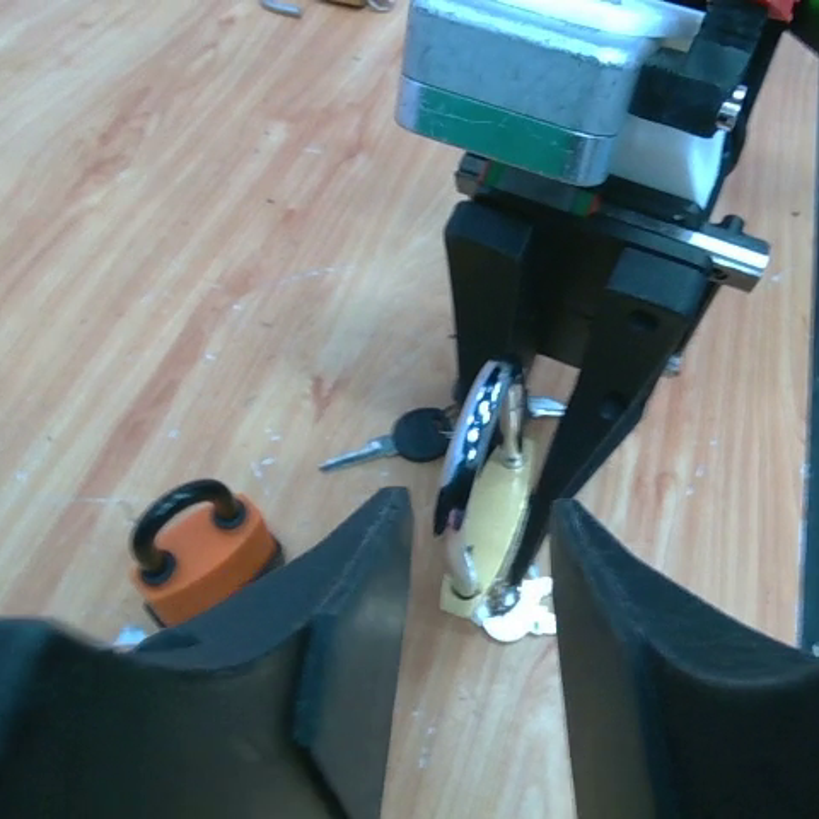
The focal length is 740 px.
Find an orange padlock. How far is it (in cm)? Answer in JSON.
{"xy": [207, 550], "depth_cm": 22.3}
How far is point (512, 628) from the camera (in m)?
0.260
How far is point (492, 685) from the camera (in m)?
0.249
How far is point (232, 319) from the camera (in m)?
0.326
